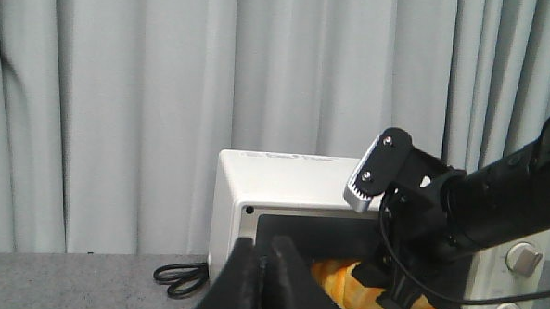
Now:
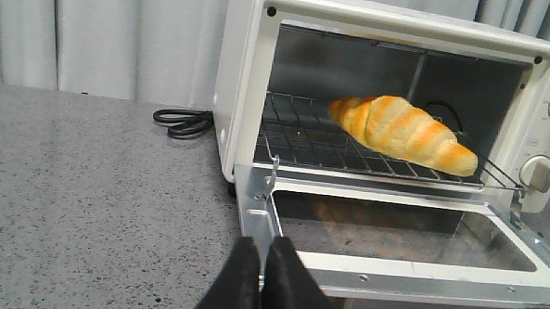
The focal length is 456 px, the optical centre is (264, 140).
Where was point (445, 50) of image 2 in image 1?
hidden
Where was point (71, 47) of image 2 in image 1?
[78, 213]
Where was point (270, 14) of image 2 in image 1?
[248, 212]
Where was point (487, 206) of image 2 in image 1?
out of view
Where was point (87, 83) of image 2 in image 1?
[93, 242]
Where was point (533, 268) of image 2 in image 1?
out of view
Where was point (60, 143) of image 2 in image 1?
out of view
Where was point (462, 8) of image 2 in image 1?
[428, 141]
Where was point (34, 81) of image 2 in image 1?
[45, 246]
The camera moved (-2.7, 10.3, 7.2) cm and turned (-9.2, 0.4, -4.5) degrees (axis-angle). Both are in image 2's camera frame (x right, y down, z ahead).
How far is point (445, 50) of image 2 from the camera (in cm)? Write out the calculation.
In image 1: hidden, so can't triangulate
Depth ≈ 43.2 cm
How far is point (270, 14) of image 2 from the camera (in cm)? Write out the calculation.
In image 1: (248, 212)
Lens distortion: small
Corrected for the turn = (248, 212) rotated by (9.2, -0.4, 4.5) degrees = (242, 137)
Disparity in y = 137 − 14 = 123 px
Pixels from centre = 137 − 140 = -3 px
Depth = (focal length × move down − pixels from centre × move ahead) / disparity = (456 × 10.3 − (-3) × 7.2) / 123 = (4696.8 − (-21.6)) / 123 = 4718.4 / 123 = 38.4 cm
